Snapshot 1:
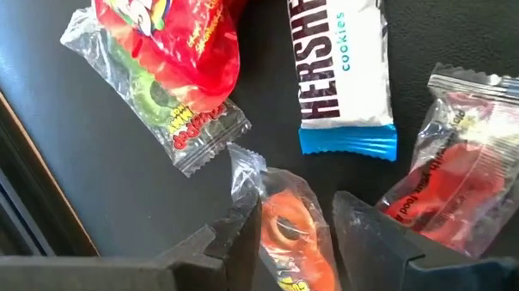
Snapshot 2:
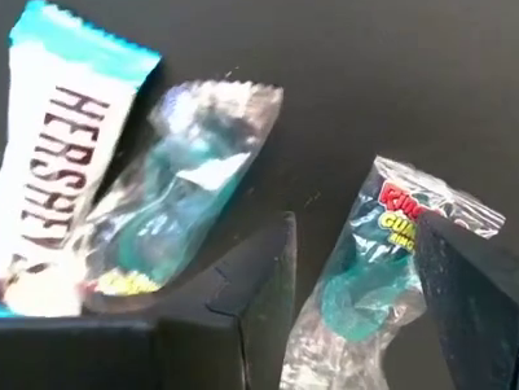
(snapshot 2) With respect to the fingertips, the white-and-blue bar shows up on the left side of the frame.
